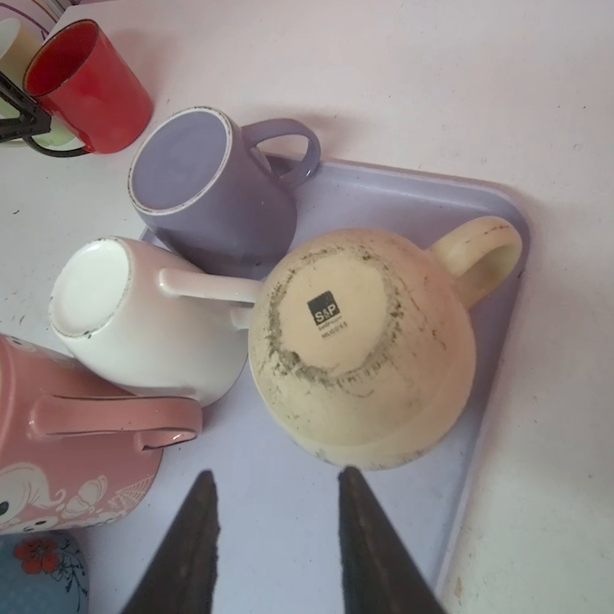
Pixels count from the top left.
Q: Imagine walking toward the camera from a point far beyond both objects along its line of sight. Which would you reach second, the beige mug near (362, 347) or the purple mug near (202, 187)?
A: the beige mug
Q: A laser rangefinder at the camera fires one pulse that strikes both the beige mug near (362, 347) and the purple mug near (202, 187). Does the reflection off the beige mug near (362, 347) come back later?
A: no
Q: To push the purple mug near (202, 187) toward the beige mug near (362, 347), which side of the purple mug near (202, 187) does my hand go on, left or right, from the camera's view?
A: left
Q: Placing a thin print of this photo face up on a lightbox and looking down, which side would the white mug near (138, 322) appear on: left or right?
A: left
Q: A sideways reach starts at the white mug near (138, 322) and ends at the beige mug near (362, 347). Which image direction is that, left or right?
A: right
